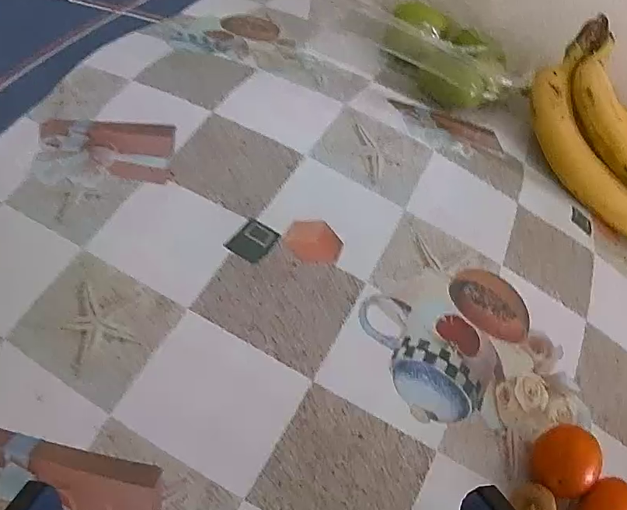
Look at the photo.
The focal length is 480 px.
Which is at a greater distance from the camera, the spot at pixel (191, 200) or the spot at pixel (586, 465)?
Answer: spot at pixel (191, 200)
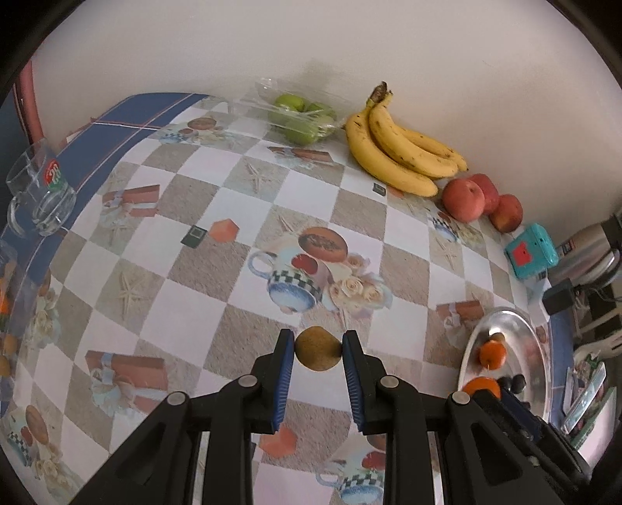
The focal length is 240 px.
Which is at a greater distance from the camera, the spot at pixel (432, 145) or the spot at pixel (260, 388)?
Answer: spot at pixel (432, 145)
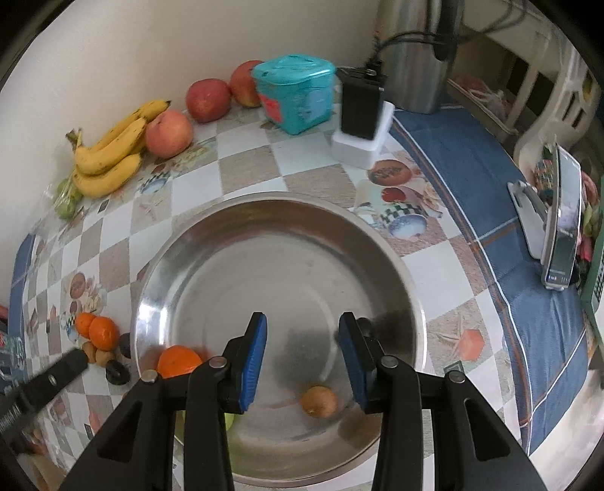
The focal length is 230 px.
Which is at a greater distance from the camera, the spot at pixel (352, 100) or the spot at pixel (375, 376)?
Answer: spot at pixel (352, 100)
